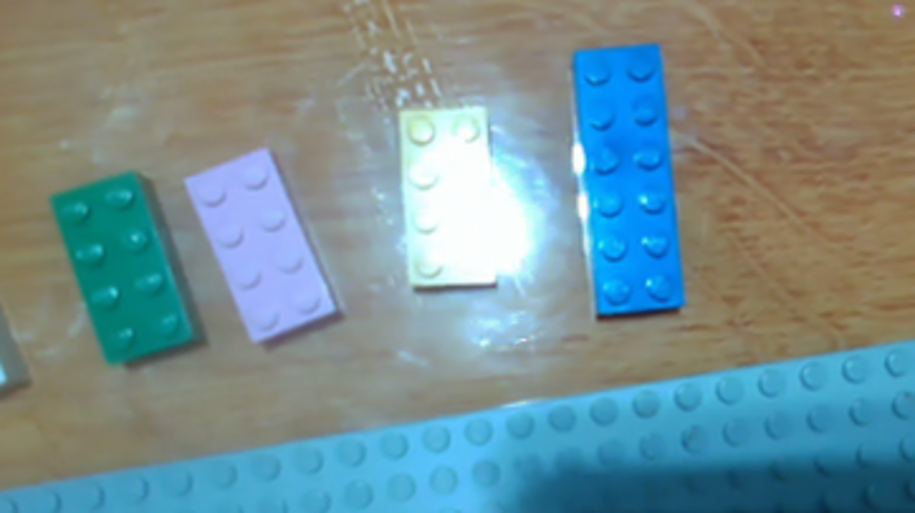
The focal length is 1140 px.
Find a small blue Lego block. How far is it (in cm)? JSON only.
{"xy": [623, 142], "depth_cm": 20.9}
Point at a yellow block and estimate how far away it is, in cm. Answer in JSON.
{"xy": [443, 137], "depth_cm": 20.9}
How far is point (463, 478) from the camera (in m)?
0.214
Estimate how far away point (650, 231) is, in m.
0.209
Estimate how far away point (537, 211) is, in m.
0.217
